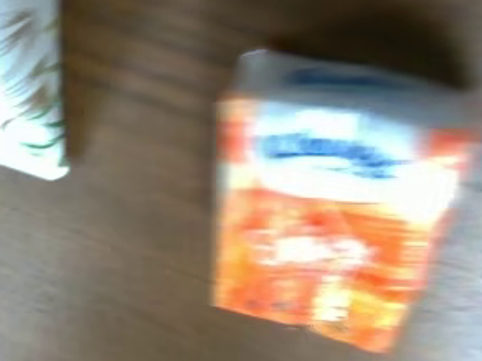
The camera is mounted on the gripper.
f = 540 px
Input: Could you tell me the width of the orange pack at [345, 137], in cm?
Output: about 5.2 cm
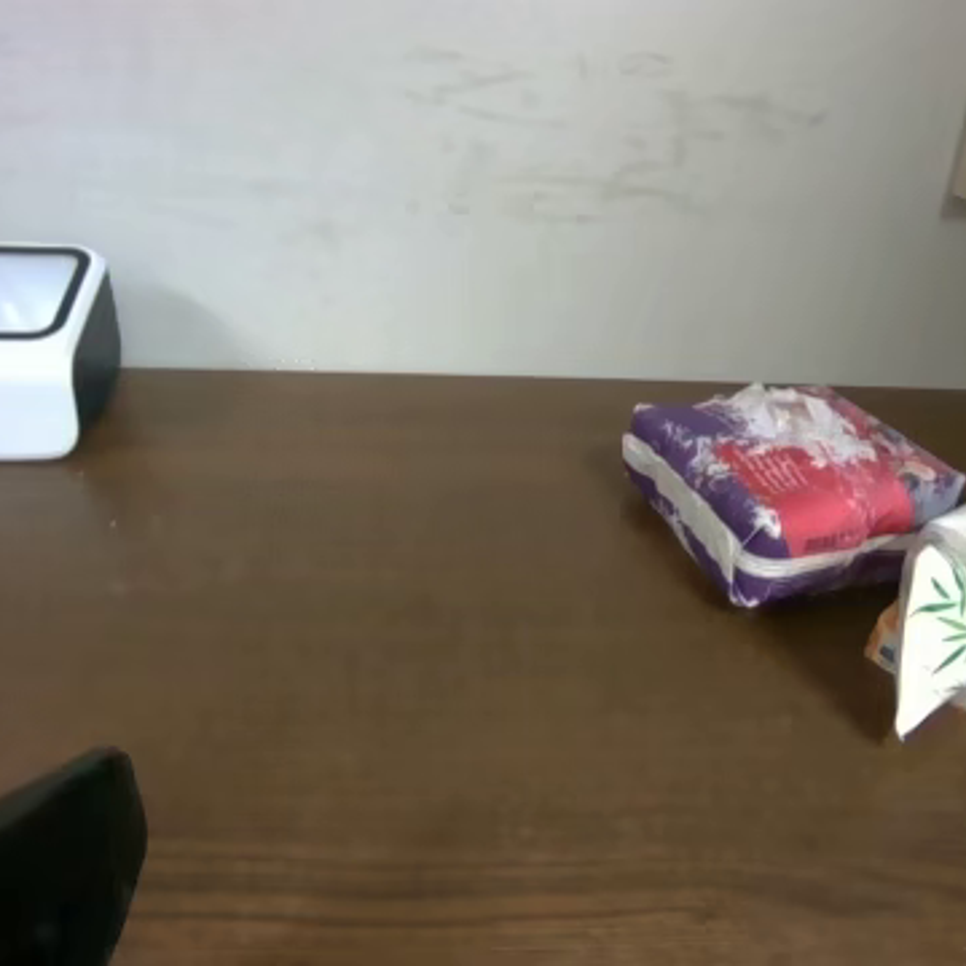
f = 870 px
Input: Could you tell me the width of the packet at [787, 487], in cm?
Output: about 13.6 cm
